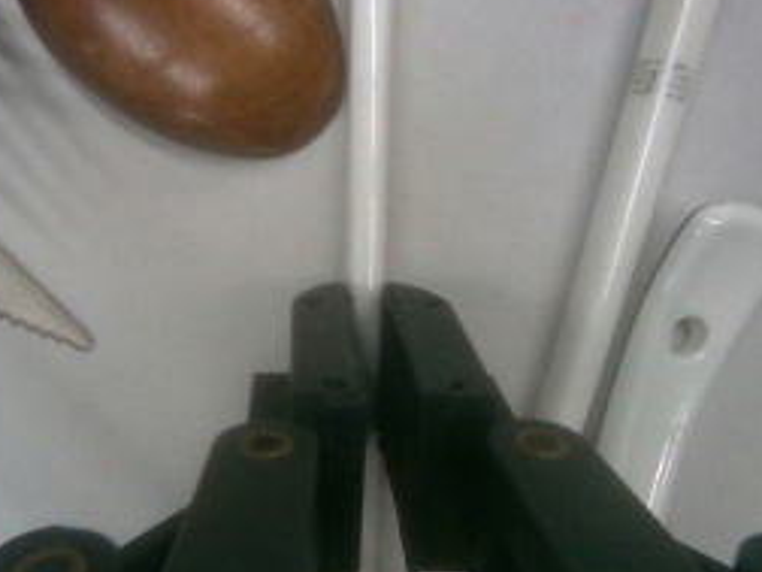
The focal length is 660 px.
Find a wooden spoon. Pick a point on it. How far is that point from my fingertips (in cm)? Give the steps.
Where the fingertips would meet: at (356, 341), depth ~ 11.2 cm
Wooden spoon: at (182, 13), depth ~ 9.7 cm
Forward = object depth - fingertip depth = 9.7 - 11.2 = -1.5 cm
Right of the fingertips ~ -2.7 cm
Down from the fingertips ~ -4.9 cm
Straight-line distance = sqrt(forward**2 + right**2 + down**2) = sqrt((-1.5)**2 + (-2.7)**2 + (-4.9)**2) = 5.8 cm
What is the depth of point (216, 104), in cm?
10.0
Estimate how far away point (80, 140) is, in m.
0.113
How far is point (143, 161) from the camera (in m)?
0.112
